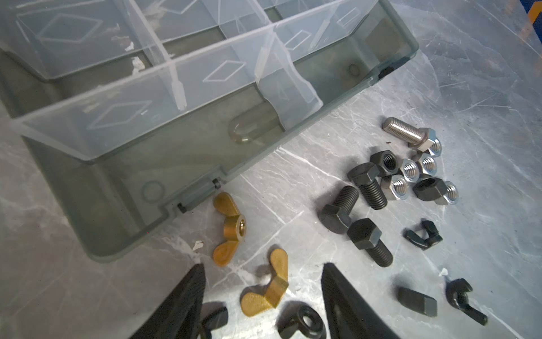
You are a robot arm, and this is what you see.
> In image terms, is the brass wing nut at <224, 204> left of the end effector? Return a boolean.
true
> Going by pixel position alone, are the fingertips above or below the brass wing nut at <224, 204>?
below
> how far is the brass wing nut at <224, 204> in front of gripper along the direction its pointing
around 5.9 cm
